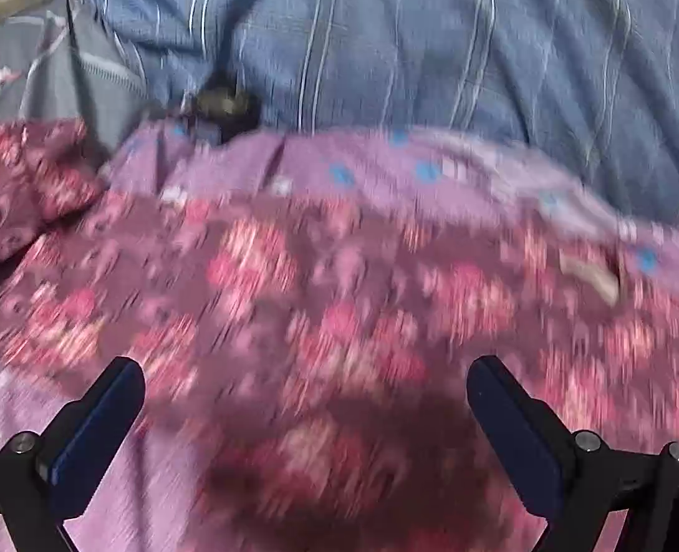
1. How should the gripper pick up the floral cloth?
Pinch a fold or edge of the cloth between the fingers and lift it slowly so that it doesn't snag or drag other fabric along.
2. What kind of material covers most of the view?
Most of the view is covered by overlapping pieces of soft, patterned fabric.
3. Going by depth from the camera, is the spot at pixel 337,313 the nearer one relative to the spot at 285,24? Return a boolean.
true
4. Can you estimate how far the spot at pixel 337,313 is from the spot at 285,24, in inches?
11.0 inches
5. Tell me the distance from the viewpoint to the spot at 444,457. Report lengths in inches.
7.1 inches
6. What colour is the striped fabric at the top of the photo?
Blue with pale stripes
